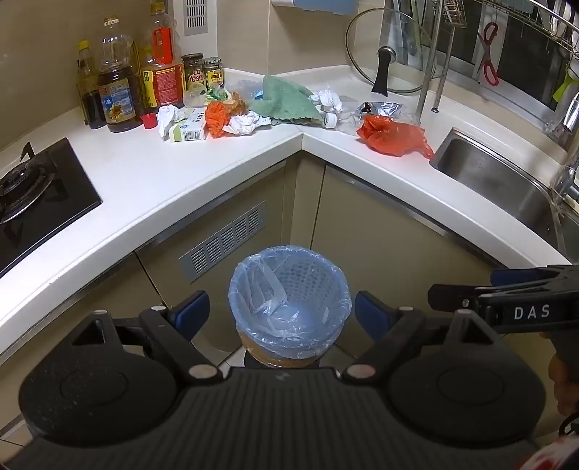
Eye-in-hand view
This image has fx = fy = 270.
what is distance of point (316, 439) to the camera
Use centimetres.
3.9
Is the gap between the camera and point (104, 201) smaller than 22 centimeters? Return a boolean.
False
Is point (474, 132) in excess of 30 centimeters from the lens? Return a boolean.
True
If you measured straight from point (474, 132) to point (312, 295) with a ruler, what would you get in centimetres?
73.8
I'd like to know the distance between point (308, 75) and point (104, 201). Use centimetres.
68.4
Which is the far one, point (79, 283) or point (308, 75)?
point (308, 75)
